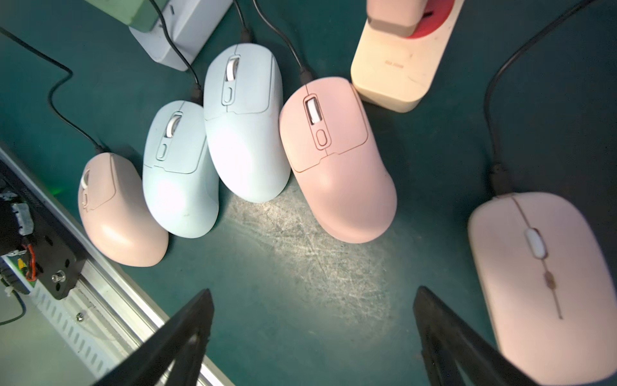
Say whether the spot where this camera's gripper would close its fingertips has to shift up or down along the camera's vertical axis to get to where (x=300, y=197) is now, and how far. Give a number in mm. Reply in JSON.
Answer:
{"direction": "up", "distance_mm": 42}

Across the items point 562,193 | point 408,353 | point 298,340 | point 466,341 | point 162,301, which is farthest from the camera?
point 162,301

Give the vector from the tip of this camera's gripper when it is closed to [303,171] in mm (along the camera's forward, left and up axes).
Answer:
(48, 3, 59)

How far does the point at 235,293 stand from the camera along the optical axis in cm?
20.0

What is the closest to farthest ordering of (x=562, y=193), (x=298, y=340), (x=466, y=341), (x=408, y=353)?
(x=466, y=341), (x=562, y=193), (x=408, y=353), (x=298, y=340)

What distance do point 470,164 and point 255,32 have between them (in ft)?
0.607

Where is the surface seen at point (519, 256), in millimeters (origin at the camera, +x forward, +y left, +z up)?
(125, -122, -39)

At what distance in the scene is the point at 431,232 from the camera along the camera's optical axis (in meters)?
0.154

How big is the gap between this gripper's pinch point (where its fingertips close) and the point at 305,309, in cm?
10.0

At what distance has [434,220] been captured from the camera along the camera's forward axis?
153 millimetres

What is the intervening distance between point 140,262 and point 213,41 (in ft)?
0.647

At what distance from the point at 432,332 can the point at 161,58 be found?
0.767 ft

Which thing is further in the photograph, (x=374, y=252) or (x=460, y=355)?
(x=374, y=252)

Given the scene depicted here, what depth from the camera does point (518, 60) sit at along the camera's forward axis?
0.437 ft

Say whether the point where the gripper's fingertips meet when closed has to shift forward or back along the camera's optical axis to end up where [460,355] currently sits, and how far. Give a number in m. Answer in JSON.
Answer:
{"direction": "back", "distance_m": 0.032}

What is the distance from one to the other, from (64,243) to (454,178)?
388mm

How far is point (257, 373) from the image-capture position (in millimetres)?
201

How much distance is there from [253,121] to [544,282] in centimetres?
19.4

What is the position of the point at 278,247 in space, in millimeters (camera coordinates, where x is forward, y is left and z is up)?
(185, 25, -50)

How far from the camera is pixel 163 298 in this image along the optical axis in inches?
8.76

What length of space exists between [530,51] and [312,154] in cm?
14.5

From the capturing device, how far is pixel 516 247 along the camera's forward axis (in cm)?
12.5

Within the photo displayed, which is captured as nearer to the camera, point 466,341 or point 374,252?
point 466,341

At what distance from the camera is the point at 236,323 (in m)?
0.202

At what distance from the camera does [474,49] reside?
0.138 meters

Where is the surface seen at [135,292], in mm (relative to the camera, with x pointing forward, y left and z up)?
(231, 185, -108)

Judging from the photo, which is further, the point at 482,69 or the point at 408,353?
the point at 408,353
